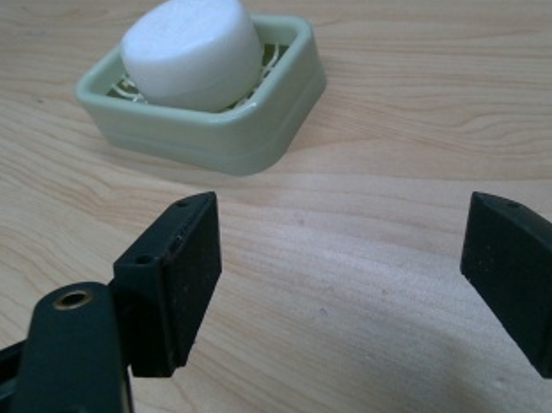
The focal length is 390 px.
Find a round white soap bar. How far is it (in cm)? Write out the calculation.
Position in the image: (192, 52)
Opposite edges: (136, 84), (253, 26)
Span in pixels = sqrt((253 - 136)^2 + (84 - 26)^2) = 131 px
Real span: about 6.2 cm
Distance from the camera = focal length * real span / span in pixels = 390 * 6.2 / 131 = 18.5 cm
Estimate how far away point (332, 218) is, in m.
0.16
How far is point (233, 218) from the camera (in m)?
0.17
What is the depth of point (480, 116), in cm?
17.8
